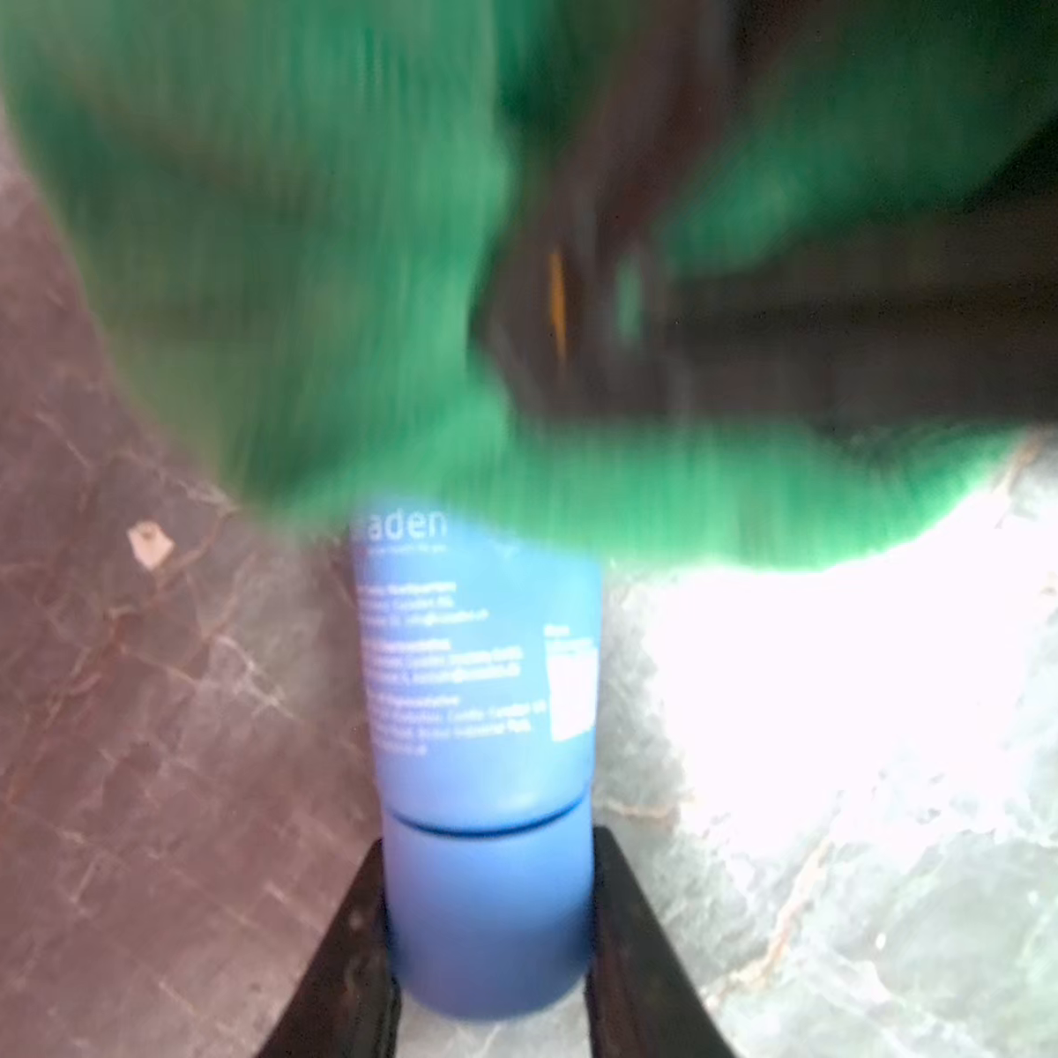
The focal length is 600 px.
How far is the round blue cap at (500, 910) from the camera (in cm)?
7.4
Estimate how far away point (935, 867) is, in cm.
9.6
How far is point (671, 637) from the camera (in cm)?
9.5
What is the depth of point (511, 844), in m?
0.070
